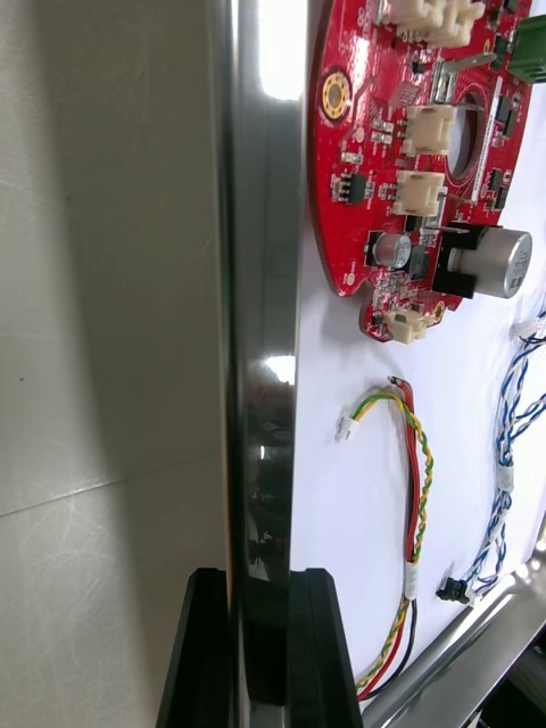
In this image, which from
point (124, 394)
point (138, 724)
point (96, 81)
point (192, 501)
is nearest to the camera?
point (96, 81)

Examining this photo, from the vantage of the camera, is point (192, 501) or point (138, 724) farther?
point (138, 724)

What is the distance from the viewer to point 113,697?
0.458 ft

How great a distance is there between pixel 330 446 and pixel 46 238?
11.0 centimetres

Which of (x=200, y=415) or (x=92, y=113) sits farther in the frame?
(x=200, y=415)

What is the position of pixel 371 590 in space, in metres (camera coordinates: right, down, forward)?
(0.052, 0.110, 0.215)

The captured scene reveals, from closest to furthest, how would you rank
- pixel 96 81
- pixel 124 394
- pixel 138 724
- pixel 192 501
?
pixel 96 81, pixel 124 394, pixel 192 501, pixel 138 724

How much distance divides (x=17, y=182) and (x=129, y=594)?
110 mm

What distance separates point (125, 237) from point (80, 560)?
0.082m

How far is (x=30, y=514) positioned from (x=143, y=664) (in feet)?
0.245

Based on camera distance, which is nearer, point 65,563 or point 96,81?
point 96,81

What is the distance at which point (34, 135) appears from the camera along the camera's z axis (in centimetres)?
7.8

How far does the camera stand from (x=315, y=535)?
0.559 ft

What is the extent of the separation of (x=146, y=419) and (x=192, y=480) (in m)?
0.026

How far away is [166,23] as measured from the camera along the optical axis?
8.2cm

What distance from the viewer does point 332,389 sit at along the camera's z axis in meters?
0.147

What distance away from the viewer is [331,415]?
151 mm

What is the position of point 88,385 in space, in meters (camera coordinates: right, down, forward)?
(-0.039, 0.005, 0.099)

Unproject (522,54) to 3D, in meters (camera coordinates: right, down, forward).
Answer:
(0.075, -0.090, 0.129)

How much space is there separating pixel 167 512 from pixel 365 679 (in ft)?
0.663

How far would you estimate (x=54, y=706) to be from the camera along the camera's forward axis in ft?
0.419

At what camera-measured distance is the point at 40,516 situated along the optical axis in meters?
0.104

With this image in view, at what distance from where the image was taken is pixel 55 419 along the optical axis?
9.8cm
